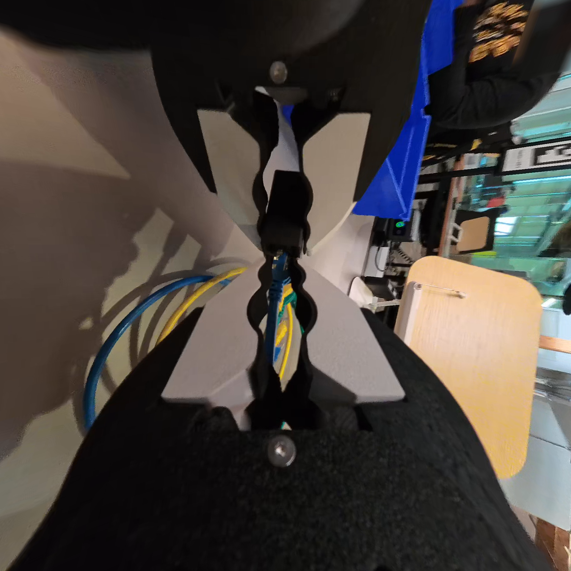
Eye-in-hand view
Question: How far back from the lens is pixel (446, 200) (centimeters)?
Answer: 235.4 cm

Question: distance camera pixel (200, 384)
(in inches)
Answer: 2.6 in

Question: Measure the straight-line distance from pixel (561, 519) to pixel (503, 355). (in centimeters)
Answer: 685.3 cm

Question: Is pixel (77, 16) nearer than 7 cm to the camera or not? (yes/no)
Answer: yes

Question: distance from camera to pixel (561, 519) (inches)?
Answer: 160.8 in

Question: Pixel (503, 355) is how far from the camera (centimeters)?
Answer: 41.9 cm

